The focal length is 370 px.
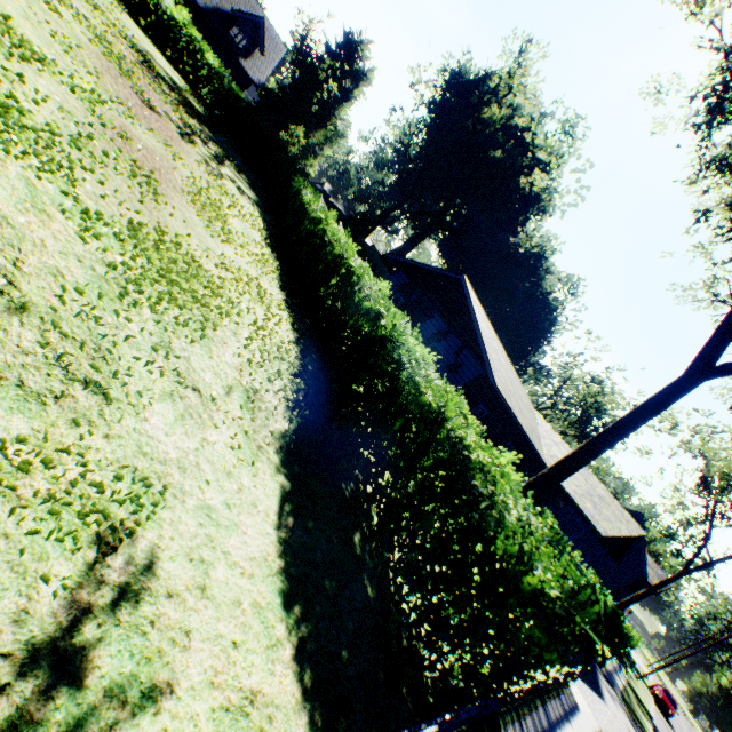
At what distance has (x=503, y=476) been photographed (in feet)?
20.2

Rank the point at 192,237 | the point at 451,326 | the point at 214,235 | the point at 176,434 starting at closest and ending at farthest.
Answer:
the point at 176,434
the point at 192,237
the point at 214,235
the point at 451,326

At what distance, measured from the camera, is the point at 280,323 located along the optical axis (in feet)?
28.6

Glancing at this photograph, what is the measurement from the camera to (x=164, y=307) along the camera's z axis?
5234mm

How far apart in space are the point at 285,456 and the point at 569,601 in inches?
190

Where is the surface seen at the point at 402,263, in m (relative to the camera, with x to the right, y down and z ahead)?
(2.28, -6.49, 23.20)

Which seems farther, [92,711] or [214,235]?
[214,235]

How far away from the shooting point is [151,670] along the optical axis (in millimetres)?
3088

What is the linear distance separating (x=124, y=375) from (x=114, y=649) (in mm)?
2659

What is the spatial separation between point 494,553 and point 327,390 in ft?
16.7

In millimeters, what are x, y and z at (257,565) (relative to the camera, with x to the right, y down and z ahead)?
(-1404, 2592, 4754)

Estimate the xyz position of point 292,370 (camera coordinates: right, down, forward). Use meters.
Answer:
(-1.54, 0.08, 7.66)

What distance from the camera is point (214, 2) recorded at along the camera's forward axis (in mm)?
28719

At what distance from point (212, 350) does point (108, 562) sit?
3.16 meters

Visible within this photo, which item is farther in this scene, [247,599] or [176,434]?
[176,434]

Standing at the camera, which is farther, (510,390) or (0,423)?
(510,390)

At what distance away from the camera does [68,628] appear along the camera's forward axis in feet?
9.22

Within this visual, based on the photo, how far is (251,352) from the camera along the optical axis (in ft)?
22.3

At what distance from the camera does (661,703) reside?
33.1 m

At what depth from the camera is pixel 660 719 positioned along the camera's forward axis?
29625 mm

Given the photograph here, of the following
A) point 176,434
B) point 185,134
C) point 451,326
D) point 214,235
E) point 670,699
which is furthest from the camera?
point 670,699

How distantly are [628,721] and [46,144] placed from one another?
30.2 metres

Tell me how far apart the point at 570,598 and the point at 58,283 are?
7.25m
